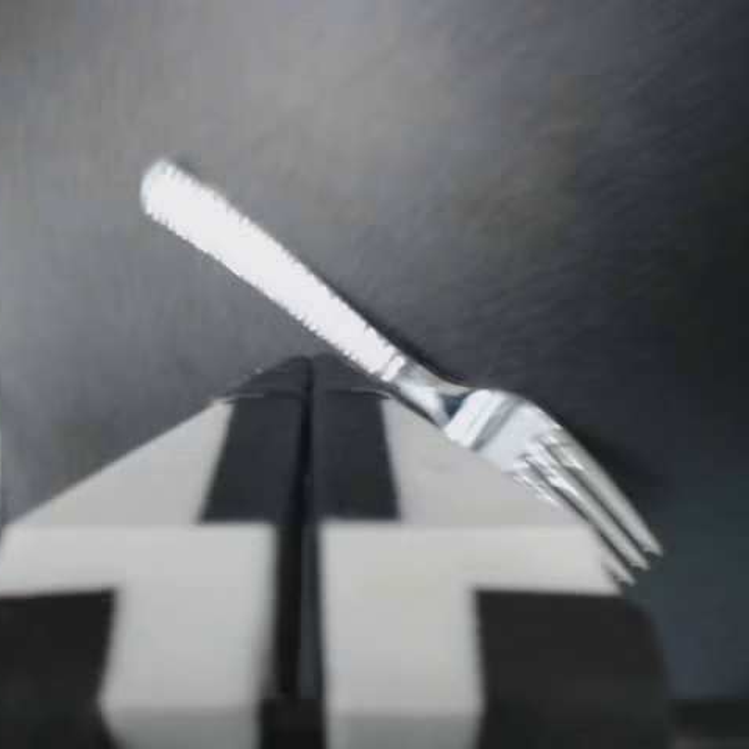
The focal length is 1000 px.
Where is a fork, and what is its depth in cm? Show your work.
Location: (493, 422)
Opposite edges: (153, 164), (657, 553)
Size in the image = sqrt((657 - 153)^2 + (553 - 164)^2) = 637 px
True size ≈ 19.0 cm
Depth = focal length * true size / size in the image = 1000 * 19.0 / 637 = 29.8 cm
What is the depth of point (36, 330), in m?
0.35
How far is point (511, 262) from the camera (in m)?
0.27
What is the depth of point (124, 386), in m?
0.34
